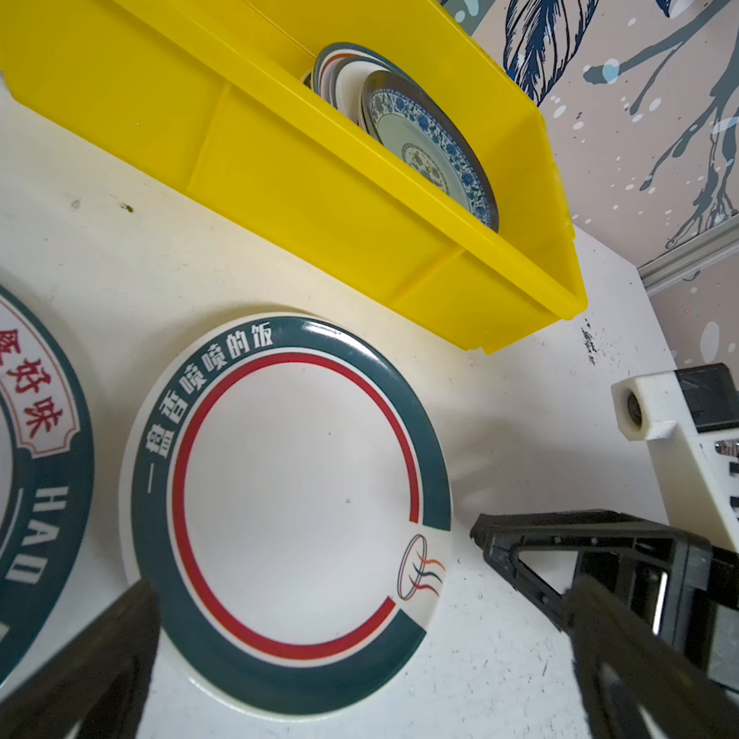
1. Which way should you move, and how far in each direction, so you point directly at the yellow bin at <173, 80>? (Unit: centimeters)
Left: 8.4 centimeters, up: 11.0 centimeters
2. Which direction, left or right, aligns the end effector with the lettered plate at <284, 499>?
Left
3. How much does the wrist need to advance for the fingertips to be even with the yellow bin? (Unit: centimeters)
About 16.5 centimeters
4. What advance is still needed to bring the fingertips level with the lettered plate at <284, 499>? (Unit: centimeters)
About 9.8 centimeters
